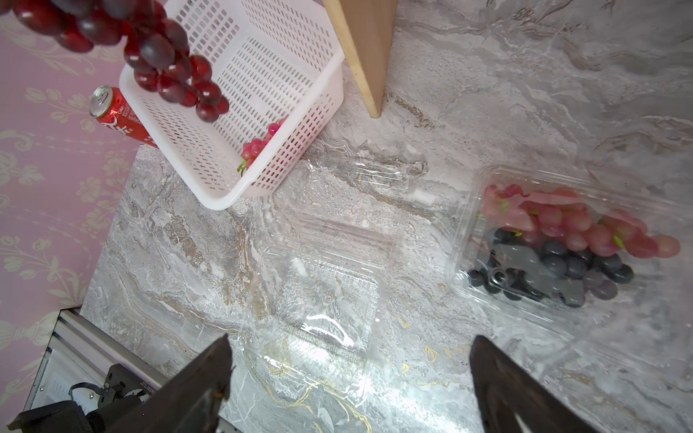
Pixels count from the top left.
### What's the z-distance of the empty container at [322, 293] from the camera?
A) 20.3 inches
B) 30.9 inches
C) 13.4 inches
C

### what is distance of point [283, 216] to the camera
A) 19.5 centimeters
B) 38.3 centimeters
B

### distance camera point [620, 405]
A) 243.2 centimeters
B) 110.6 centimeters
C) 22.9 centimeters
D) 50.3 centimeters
C

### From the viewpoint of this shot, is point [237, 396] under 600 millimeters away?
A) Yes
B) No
A

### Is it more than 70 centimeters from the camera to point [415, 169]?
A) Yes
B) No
B

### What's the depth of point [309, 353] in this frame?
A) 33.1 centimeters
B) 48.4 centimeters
A

